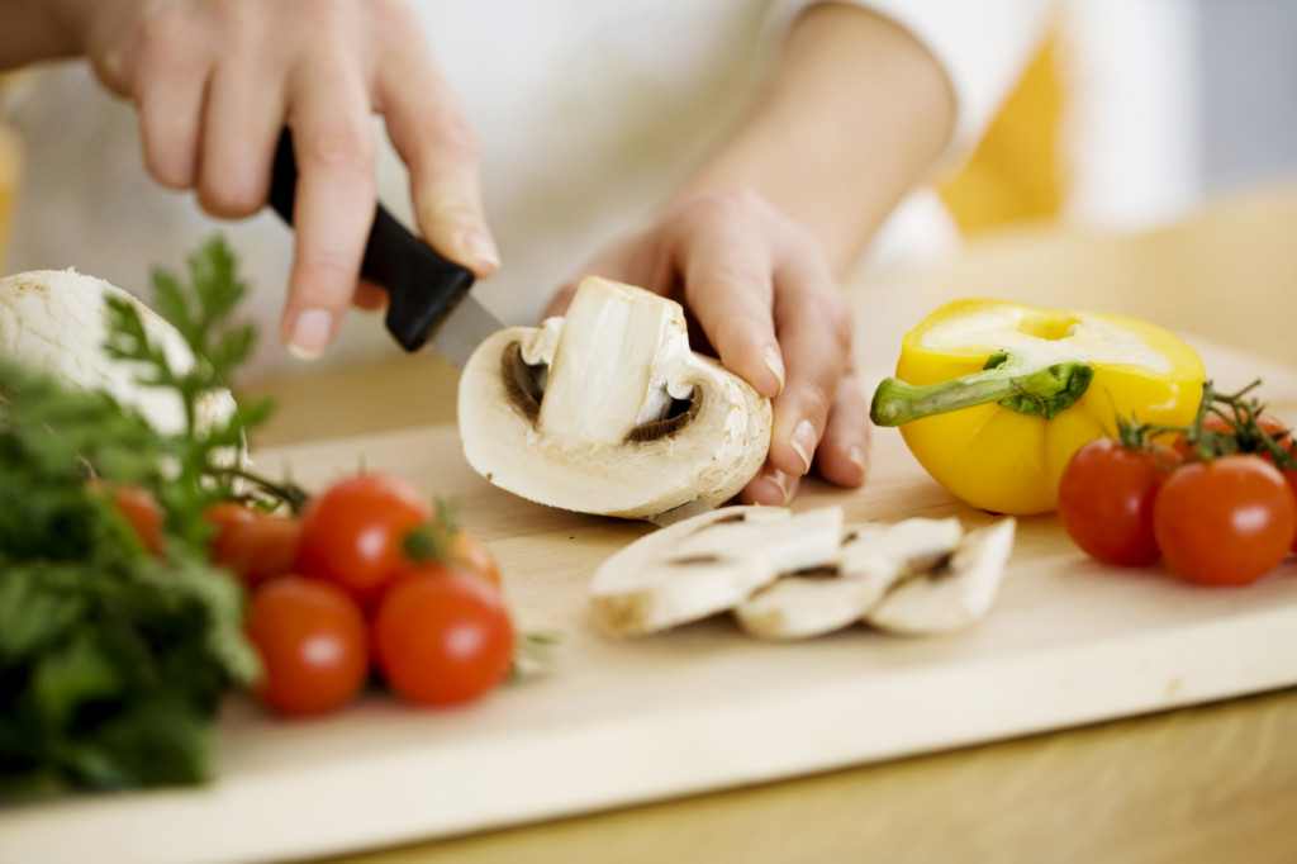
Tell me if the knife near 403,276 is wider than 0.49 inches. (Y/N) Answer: Y
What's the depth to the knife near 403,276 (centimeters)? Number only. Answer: 51.1
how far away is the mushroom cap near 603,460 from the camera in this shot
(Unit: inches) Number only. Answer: 19.3
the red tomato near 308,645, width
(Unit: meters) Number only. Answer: 0.028
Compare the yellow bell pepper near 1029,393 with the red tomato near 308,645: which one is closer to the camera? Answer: red tomato
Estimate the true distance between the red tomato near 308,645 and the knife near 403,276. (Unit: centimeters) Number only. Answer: 15.6
